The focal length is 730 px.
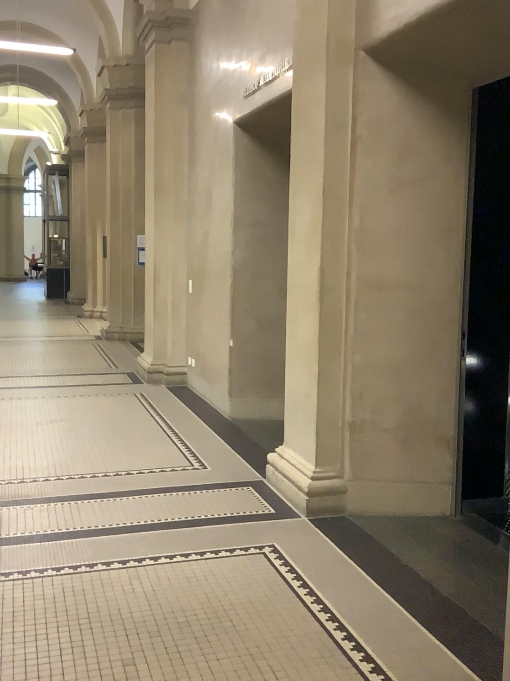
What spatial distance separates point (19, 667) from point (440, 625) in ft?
5.59

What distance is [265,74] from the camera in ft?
15.5

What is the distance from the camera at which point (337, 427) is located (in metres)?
4.47

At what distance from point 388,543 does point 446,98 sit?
8.29ft

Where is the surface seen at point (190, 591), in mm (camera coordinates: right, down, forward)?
(-296, 1145, 3391)

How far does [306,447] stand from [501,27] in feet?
8.66

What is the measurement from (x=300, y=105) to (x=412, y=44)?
92cm

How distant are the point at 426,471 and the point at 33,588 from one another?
2364mm

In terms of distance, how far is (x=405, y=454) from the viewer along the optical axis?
14.7 feet

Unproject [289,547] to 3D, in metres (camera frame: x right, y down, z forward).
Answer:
(0.18, 1.08, 3.91)

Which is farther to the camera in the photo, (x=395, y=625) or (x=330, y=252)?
(x=330, y=252)

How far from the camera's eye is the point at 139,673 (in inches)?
108

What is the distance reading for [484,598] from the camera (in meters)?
3.45

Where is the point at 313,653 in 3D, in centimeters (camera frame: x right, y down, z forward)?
(23, 122, 293)

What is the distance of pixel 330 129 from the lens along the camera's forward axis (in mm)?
4292

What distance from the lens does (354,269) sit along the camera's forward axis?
14.3 feet

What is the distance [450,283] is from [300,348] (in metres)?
1.01

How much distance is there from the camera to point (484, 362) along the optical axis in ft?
14.8

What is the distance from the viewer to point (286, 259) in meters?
4.83
